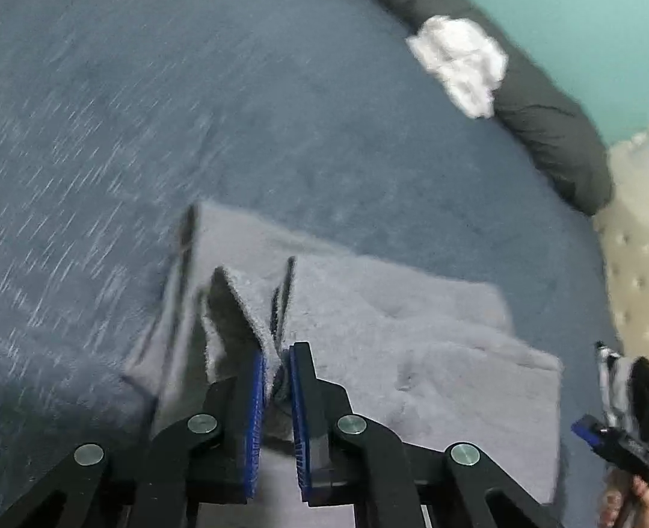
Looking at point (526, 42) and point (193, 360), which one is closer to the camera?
point (193, 360)

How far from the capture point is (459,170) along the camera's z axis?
22.37 inches

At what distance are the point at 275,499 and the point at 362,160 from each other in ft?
1.054

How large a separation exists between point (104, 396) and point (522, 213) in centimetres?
81.3

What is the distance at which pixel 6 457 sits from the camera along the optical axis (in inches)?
3.80

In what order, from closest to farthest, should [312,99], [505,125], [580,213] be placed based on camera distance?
[312,99]
[505,125]
[580,213]

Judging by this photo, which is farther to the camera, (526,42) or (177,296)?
(526,42)

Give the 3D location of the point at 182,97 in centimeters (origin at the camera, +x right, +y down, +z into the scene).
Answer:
(-10.6, -12.8, 24.9)

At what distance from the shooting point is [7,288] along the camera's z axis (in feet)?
0.414

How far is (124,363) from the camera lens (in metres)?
0.156

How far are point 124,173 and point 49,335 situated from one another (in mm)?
107

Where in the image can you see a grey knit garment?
(399, 342)

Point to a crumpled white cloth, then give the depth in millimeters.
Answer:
[459, 65], 770 millimeters

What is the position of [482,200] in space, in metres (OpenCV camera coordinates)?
(0.268, -0.103, 0.578)

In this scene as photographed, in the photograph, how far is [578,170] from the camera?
1.038m

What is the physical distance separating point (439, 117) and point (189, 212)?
567mm

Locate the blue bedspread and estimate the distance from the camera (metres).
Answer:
[2,143], 0.142 metres

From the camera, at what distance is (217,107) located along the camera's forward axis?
27.0 centimetres

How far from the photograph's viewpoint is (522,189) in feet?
2.726

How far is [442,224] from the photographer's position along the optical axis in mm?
438
